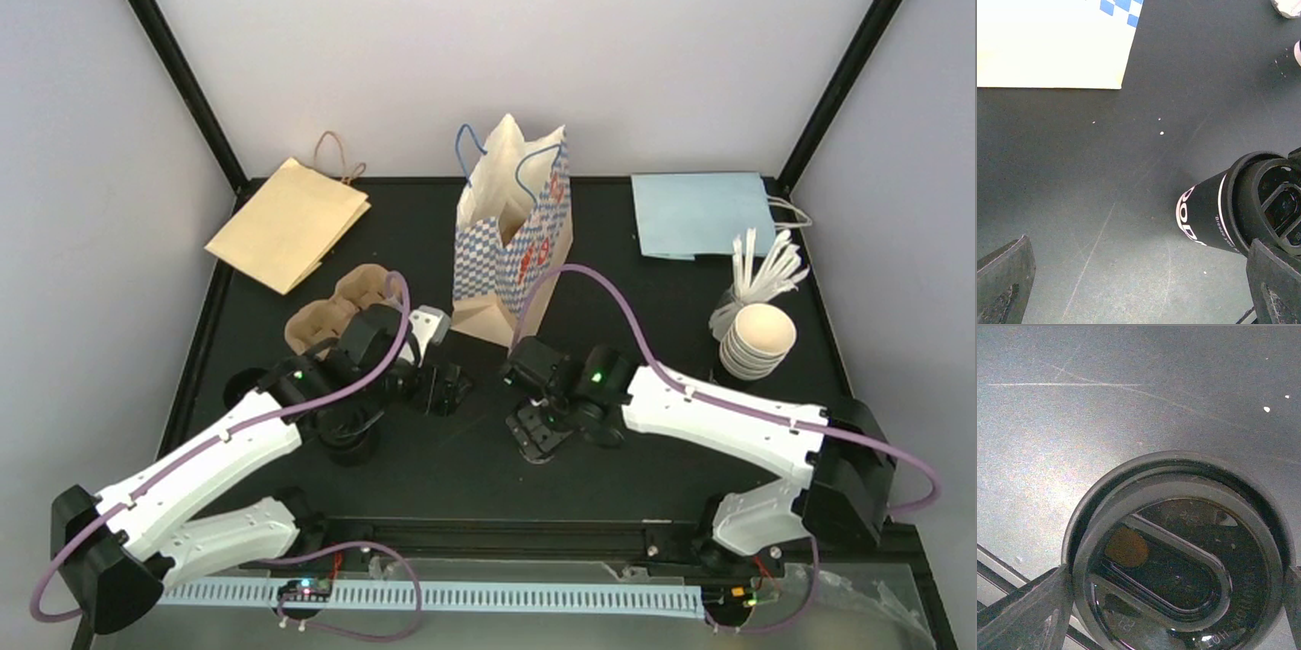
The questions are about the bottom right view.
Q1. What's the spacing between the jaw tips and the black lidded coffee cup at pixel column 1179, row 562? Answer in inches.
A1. 0.4in

